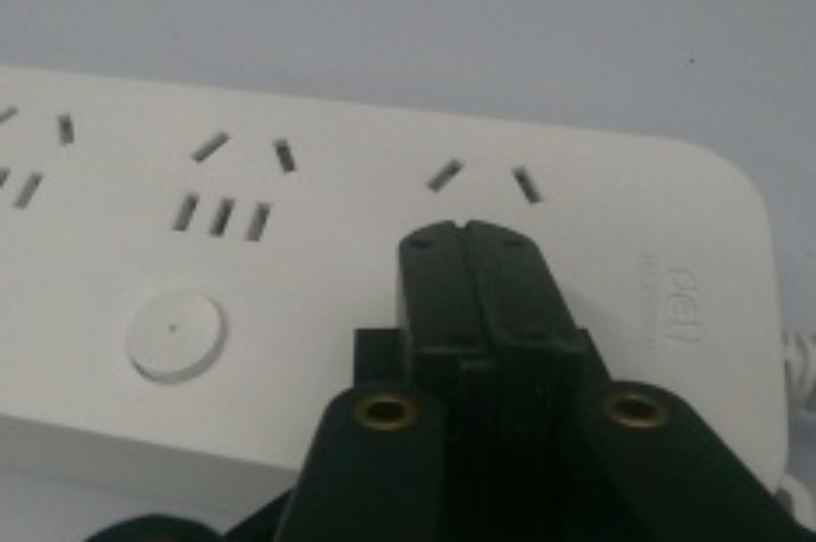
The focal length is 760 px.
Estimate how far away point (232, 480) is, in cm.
11.1
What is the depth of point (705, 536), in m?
0.06
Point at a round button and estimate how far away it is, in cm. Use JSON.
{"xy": [173, 340], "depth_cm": 11.2}
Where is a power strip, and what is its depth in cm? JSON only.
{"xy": [40, 271], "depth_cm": 12.2}
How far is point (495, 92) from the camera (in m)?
0.18
